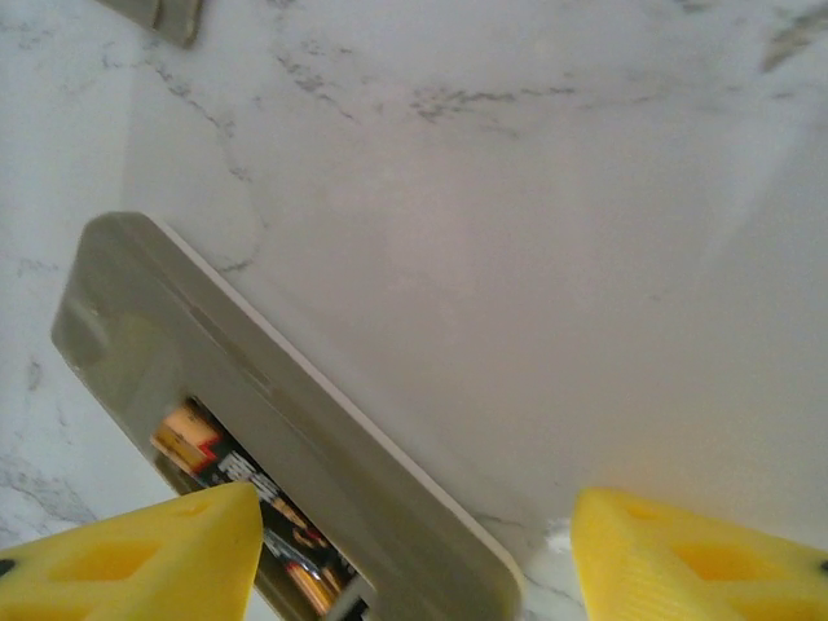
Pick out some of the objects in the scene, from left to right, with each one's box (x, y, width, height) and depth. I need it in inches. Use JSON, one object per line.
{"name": "gray plastic device", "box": [52, 213, 469, 408], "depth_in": 4.4}
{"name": "black and orange battery", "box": [151, 400, 205, 215], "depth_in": 4.1}

